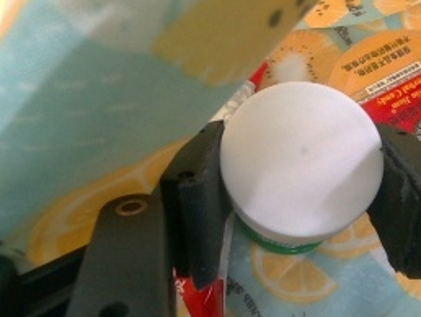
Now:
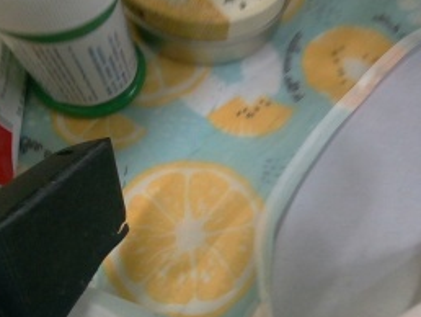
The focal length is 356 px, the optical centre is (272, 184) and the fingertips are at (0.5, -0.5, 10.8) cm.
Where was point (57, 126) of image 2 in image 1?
[256, 267]
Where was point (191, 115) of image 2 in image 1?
[380, 272]
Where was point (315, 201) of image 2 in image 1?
out of view
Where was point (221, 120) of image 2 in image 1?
[407, 281]
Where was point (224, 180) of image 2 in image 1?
out of view
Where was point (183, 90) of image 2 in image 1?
[373, 243]
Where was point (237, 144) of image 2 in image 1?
out of view
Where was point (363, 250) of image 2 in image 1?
out of view
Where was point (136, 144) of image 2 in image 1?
[328, 299]
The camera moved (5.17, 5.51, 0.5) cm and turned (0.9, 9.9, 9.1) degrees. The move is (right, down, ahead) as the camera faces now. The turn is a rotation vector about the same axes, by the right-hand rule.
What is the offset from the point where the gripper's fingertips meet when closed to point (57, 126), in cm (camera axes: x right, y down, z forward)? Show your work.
Match in image 1: (256, 267)
Lens distortion: small
With the camera's turn undone = (256, 267) rotated by (-0.9, -9.9, -9.1) degrees = (208, 281)
Parallax in y = 281 - 126 = 155 px
Pixels from centre = 281 - 184 = 97 px
Depth = (focal length × move down - pixels from centre × move ahead) / parallax = (356 × 5.51 - 97 × 0.5) / 155 = (1961.56 - 48.5) / 155 = 1913.06 / 155 = 12.3 cm
Right of the camera = (x - centre x) × depth / focal length = (57 - 272) × 12.3 / 356 = -7.4 cm
Down from the camera = (y - centre y) × depth / focal length = (126 - 184) × 12.3 / 356 = -2.0 cm
From the fingertips = (right, down, depth) - fingertips = (-7.4, -2.0, 12.3) - (0.5, -0.5, 10.8) = (-7.9, -1.5, 1.5) cm
Between the fingers? no
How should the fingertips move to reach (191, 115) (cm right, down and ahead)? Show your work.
Match in image 1: (380, 272)
Lens distortion: small
With the camera's turn undone = (380, 272) rotated by (-0.9, -9.9, -9.1) degrees = (328, 262)
Parallax in y = 262 - 115 = 147 px
Pixels from centre = 262 - 184 = 78 px
Depth = (focal length × move down - pixels from centre × move ahead) / parallax = (356 × 5.51 - 78 × 0.5) / 147 = (1961.56 - 39) / 147 = 1922.56 / 147 = 13.1 cm
Right of the camera = (x - centre x) × depth / focal length = (191 - 272) × 13.1 / 356 = -3.0 cm
Down from the camera = (y - centre y) × depth / focal length = (115 - 184) × 13.1 / 356 = -2.5 cm
From the fingertips = (right, down, depth) - fingertips = (-3.0, -2.5, 13.1) - (0.5, -0.5, 10.8) = (-3.5, -2.0, 2.3) cm
Between the fingers? no
